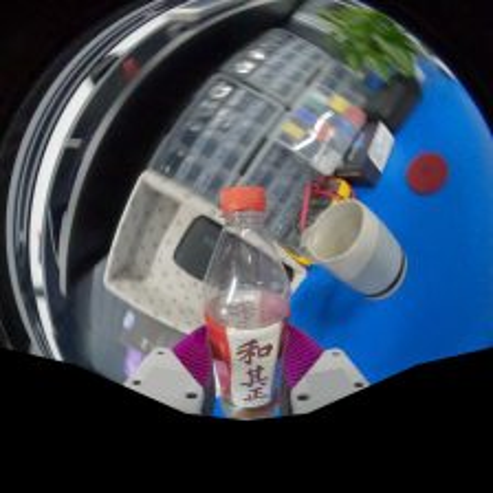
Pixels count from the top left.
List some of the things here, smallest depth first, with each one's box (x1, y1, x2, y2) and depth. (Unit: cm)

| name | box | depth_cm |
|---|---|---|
| white cup | [302, 200, 407, 299] | 20.0 |
| small black box | [335, 121, 394, 187] | 25.2 |
| clear plastic organizer box | [275, 73, 365, 176] | 29.8 |
| yellow multimeter | [286, 176, 354, 266] | 31.5 |
| clear plastic organizer box | [150, 75, 282, 205] | 33.8 |
| clear plastic organizer box | [238, 141, 319, 246] | 38.1 |

